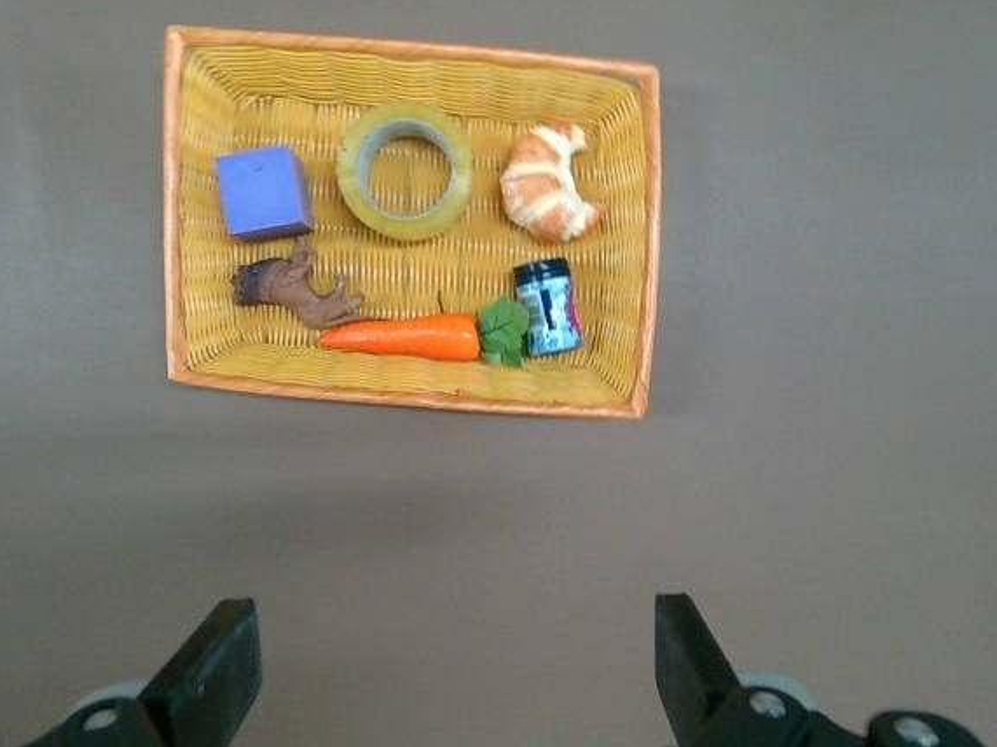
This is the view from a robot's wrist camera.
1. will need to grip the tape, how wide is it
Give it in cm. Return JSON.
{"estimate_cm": 10.9}
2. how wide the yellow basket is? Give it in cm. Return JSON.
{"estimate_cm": 39.4}
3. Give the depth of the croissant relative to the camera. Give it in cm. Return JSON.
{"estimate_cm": 56.2}
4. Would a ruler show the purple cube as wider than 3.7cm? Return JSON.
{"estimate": true}
